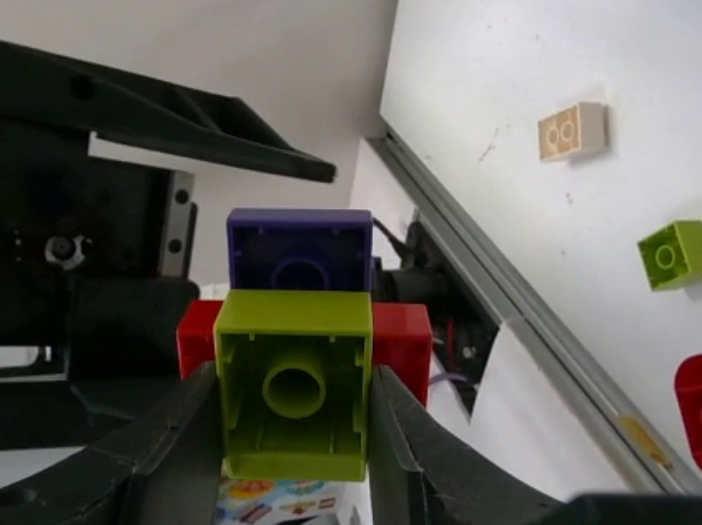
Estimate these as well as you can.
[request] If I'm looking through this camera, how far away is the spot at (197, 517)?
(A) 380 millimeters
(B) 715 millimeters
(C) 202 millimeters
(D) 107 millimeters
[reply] (D)
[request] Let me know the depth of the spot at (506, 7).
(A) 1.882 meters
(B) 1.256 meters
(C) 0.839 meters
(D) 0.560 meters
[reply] (D)
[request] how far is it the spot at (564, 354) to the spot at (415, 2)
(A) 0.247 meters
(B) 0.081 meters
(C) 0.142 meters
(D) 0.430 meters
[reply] (D)
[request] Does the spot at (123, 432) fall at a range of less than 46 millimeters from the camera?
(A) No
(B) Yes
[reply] (A)
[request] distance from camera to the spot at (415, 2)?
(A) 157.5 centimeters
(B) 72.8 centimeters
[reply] (B)
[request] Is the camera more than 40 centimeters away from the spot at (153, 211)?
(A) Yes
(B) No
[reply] (B)
